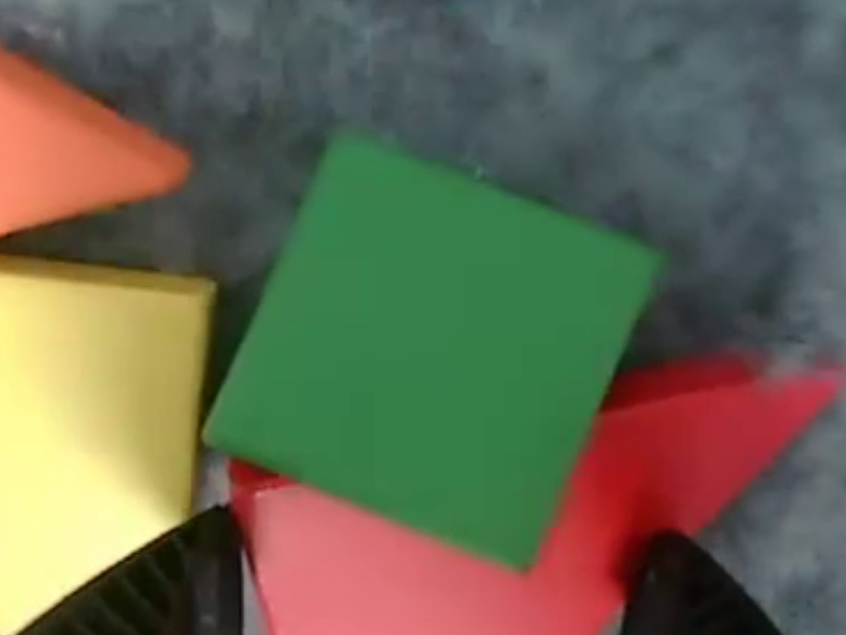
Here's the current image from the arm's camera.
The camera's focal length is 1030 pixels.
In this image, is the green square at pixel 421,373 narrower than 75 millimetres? yes
